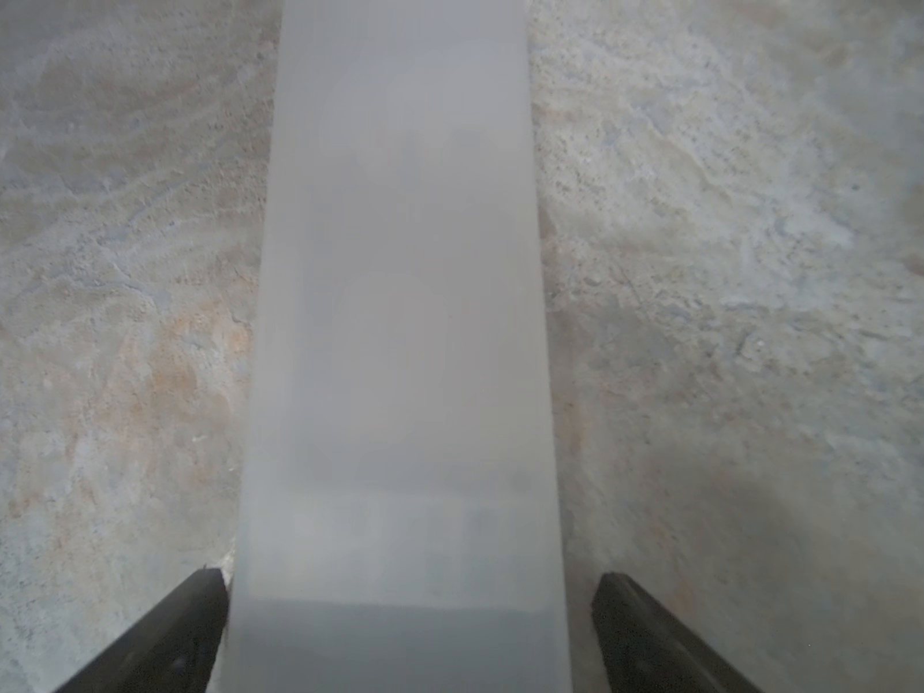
The frosted pale grey case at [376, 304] closer than 5 inches to the fingertips?
yes
